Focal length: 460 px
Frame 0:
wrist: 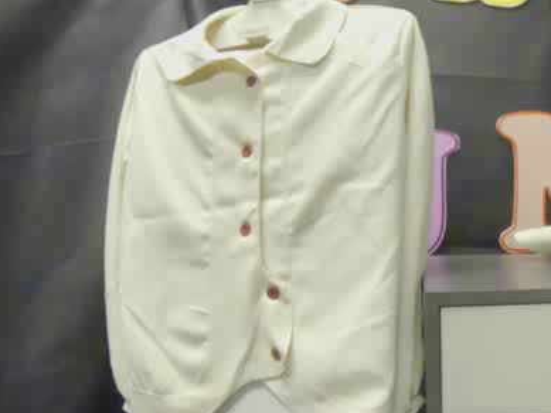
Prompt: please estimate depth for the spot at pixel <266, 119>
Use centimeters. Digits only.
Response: 54.5

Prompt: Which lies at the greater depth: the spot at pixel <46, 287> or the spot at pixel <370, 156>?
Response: spot at pixel <46, 287>

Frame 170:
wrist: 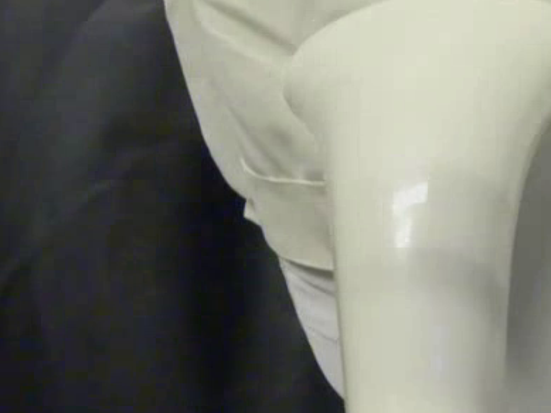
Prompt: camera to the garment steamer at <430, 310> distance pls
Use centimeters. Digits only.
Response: 8.2

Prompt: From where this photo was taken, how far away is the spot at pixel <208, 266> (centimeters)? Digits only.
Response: 43.9

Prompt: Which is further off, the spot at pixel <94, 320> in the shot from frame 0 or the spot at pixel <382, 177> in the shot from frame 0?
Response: spot at pixel <94, 320> in the shot from frame 0

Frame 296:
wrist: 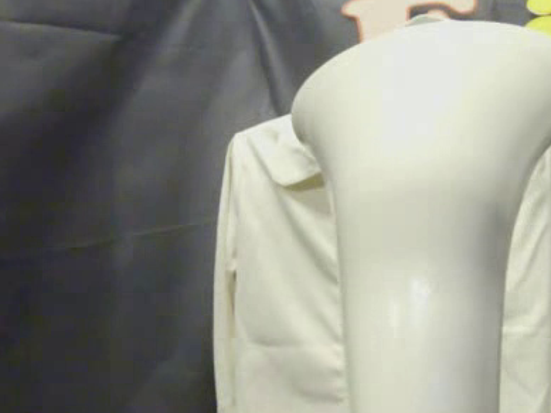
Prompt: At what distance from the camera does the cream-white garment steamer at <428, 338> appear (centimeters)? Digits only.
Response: 7.9

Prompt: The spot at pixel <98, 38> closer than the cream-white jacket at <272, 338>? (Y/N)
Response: N

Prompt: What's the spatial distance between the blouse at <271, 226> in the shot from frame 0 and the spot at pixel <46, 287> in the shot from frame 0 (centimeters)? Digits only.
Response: 41.5

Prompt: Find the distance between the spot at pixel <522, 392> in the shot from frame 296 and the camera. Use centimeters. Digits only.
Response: 34.6

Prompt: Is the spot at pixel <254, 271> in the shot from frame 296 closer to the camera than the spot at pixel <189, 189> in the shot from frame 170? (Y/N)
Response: N

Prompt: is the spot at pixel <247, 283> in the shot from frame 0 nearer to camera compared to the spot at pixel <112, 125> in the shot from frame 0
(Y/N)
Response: Y

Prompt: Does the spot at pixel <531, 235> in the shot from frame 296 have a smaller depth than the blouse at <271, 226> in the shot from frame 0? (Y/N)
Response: Y

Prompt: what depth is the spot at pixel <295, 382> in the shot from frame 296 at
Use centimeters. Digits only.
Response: 45.4

